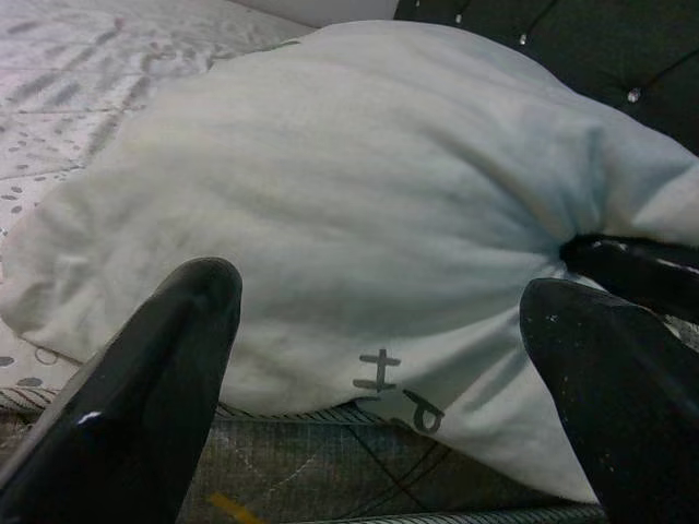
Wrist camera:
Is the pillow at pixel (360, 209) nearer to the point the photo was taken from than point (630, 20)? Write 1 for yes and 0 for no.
1
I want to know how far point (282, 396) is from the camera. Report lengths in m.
0.205 metres
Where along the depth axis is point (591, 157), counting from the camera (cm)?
19.0 centimetres
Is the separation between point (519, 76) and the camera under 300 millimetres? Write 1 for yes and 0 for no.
1
